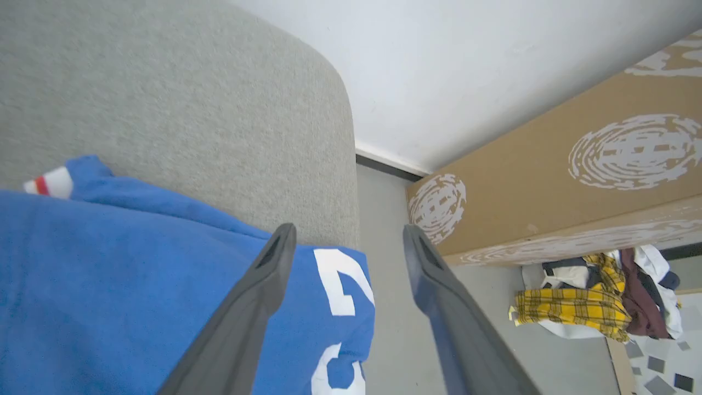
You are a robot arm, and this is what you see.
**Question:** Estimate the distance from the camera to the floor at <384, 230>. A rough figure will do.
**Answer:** roughly 31 inches

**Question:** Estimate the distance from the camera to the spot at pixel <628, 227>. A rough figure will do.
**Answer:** roughly 19 inches

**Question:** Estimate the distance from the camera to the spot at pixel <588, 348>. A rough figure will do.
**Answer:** roughly 44 inches

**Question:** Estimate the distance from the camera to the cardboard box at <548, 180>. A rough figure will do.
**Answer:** roughly 20 inches

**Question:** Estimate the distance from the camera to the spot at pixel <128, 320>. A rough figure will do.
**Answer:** roughly 5 inches

